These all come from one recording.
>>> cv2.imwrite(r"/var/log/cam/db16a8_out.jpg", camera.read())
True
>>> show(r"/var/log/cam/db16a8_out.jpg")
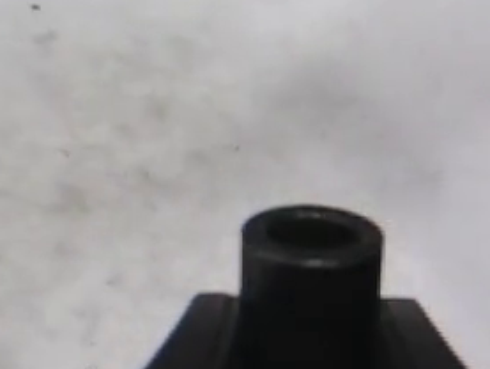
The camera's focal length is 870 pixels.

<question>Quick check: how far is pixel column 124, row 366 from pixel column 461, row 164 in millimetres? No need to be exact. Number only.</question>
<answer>200</answer>
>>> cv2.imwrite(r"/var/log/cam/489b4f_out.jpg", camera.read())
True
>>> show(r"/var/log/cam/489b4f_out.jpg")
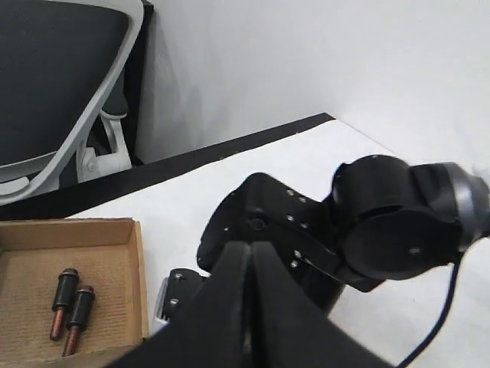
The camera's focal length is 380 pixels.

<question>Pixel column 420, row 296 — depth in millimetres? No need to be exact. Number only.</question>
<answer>517</answer>
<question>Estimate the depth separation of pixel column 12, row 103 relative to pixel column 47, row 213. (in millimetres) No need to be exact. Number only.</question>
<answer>127</answer>
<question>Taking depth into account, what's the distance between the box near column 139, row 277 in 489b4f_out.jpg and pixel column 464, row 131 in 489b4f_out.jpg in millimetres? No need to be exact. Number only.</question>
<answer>634</answer>
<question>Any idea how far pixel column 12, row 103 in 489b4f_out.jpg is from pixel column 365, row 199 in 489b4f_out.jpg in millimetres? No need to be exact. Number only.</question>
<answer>620</answer>
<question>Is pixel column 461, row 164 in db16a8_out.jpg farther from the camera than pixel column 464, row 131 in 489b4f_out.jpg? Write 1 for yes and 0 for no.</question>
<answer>0</answer>
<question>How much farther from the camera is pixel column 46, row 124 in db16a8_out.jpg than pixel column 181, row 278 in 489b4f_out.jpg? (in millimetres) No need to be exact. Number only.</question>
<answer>128</answer>
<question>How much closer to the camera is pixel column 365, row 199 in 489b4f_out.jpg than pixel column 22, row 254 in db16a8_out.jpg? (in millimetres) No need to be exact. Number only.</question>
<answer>136</answer>
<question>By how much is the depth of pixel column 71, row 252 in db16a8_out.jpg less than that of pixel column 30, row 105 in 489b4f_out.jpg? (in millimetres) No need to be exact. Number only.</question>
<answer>284</answer>
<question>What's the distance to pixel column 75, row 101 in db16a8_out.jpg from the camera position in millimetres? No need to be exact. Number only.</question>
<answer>428</answer>
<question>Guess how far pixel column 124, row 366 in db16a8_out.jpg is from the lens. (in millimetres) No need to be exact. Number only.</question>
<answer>327</answer>
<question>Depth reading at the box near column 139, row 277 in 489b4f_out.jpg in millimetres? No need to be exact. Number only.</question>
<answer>401</answer>
